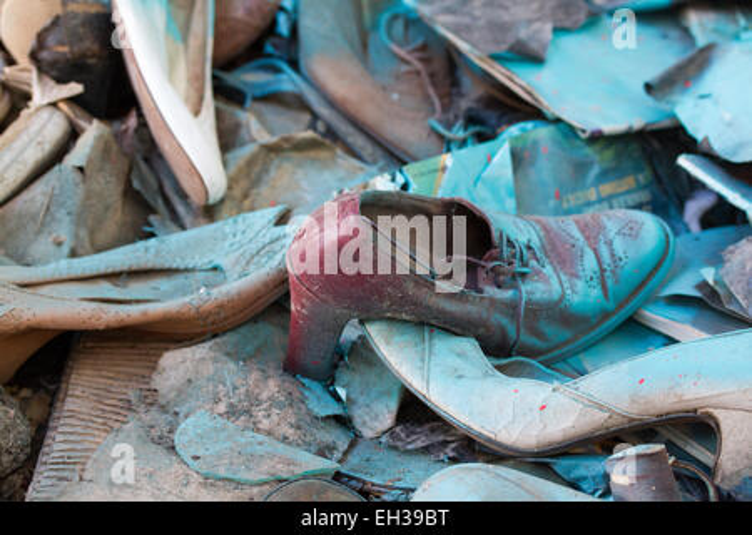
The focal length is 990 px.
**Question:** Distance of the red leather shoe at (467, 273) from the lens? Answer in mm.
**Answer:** It's 627 mm away.

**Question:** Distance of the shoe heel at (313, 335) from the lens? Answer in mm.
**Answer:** It's 605 mm away.

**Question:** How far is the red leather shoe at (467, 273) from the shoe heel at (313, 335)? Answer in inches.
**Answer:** That's roughly 4.2 in.

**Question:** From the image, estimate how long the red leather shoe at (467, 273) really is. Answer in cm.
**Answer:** Around 23.9 cm long.

